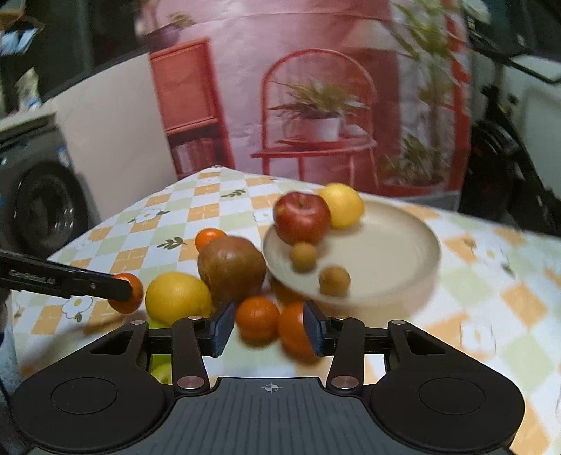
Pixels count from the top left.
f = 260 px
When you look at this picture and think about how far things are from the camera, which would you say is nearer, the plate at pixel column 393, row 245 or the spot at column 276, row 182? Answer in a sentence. Measured from the camera, the closer of the plate at pixel column 393, row 245 and the spot at column 276, row 182 is the plate at pixel column 393, row 245.
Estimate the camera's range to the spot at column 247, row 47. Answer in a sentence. In this image, the depth of the spot at column 247, row 47 is roughly 663 mm.
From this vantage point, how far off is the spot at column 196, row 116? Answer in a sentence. The distance between the lens and the spot at column 196, row 116 is 774 mm.
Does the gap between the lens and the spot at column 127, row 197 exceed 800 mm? yes
